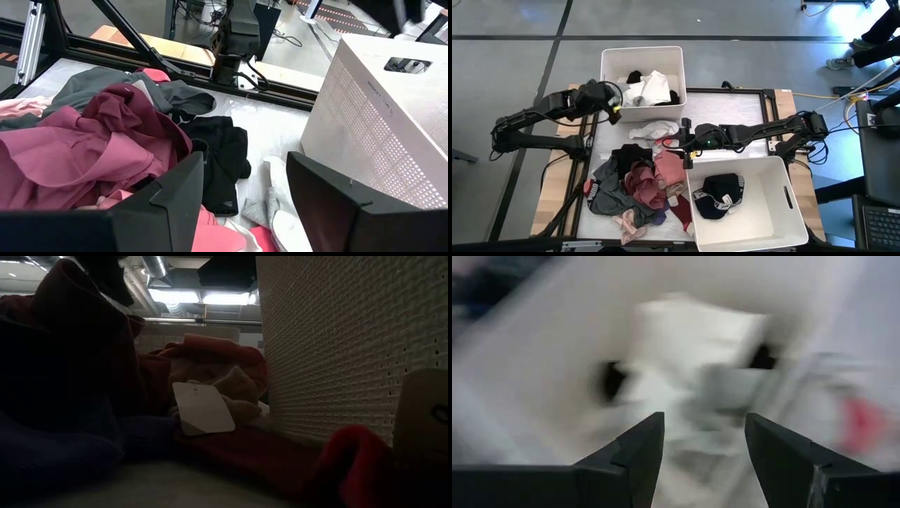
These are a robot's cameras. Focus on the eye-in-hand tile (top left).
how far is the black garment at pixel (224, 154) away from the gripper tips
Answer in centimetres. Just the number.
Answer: 24.4
